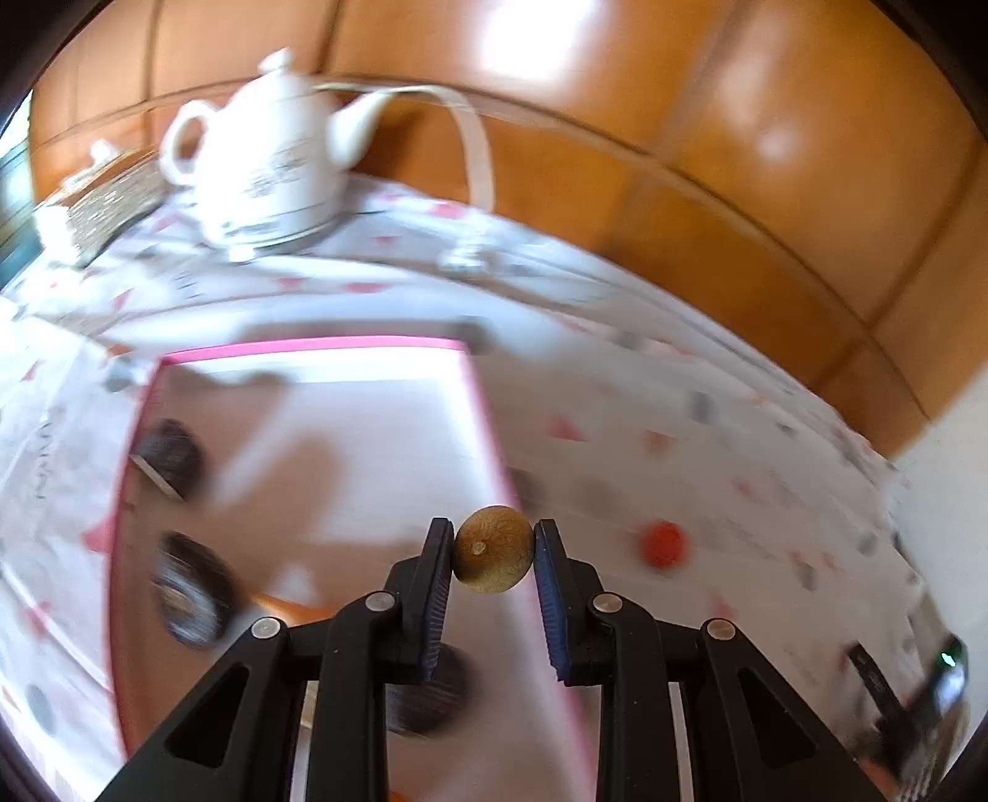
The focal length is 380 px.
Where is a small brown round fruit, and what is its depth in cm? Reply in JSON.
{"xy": [493, 549], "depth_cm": 10.6}
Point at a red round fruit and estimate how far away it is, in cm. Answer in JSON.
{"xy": [664, 545], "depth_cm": 20.1}
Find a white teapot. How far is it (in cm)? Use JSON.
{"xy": [272, 161], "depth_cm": 20.8}
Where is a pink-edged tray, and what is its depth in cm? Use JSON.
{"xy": [412, 447], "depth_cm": 20.3}
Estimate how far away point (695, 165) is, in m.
0.273
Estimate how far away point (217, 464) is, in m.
0.161
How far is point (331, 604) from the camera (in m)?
0.144
